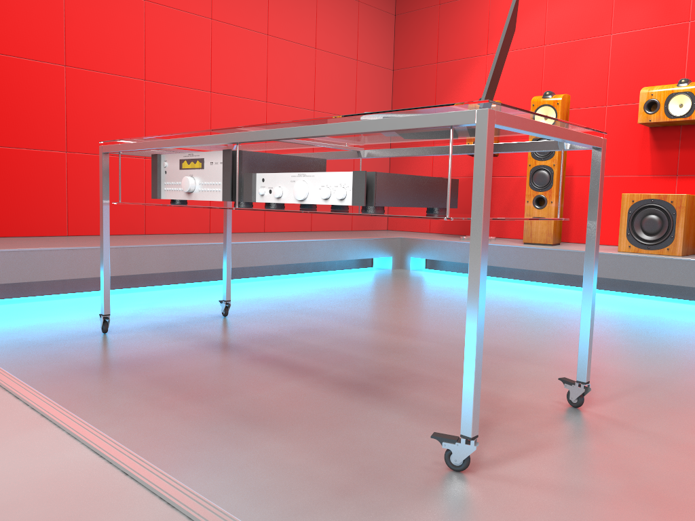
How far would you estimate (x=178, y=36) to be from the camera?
403 centimetres

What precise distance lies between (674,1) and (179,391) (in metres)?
4.11

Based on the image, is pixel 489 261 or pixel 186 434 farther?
pixel 489 261

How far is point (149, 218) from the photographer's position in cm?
400

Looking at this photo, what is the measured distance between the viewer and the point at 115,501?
50cm

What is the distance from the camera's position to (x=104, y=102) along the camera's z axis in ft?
12.2

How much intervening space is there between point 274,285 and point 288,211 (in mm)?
2169

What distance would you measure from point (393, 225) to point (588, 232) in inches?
168

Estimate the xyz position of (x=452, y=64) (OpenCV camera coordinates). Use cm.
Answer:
(91, -170, 520)

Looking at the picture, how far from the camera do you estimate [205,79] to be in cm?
421

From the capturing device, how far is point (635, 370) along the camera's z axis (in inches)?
75.1

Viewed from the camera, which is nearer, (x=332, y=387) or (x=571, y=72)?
(x=332, y=387)

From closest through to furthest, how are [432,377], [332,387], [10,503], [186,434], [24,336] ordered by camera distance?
1. [10,503]
2. [186,434]
3. [332,387]
4. [432,377]
5. [24,336]

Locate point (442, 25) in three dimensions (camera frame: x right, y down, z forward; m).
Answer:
(0.83, -2.05, 5.24)

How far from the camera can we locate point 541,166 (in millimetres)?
4103

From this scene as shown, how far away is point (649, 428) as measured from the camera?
55.2 inches

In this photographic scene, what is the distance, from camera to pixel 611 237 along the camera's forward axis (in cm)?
434

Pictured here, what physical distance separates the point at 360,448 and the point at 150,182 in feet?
10.4

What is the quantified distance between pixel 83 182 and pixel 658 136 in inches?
148

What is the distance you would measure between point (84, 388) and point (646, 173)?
153 inches

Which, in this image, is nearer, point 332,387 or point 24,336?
point 332,387

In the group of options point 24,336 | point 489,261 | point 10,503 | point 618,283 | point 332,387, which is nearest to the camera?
point 10,503

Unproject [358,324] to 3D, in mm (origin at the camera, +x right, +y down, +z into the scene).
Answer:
(44, 266, 2499)
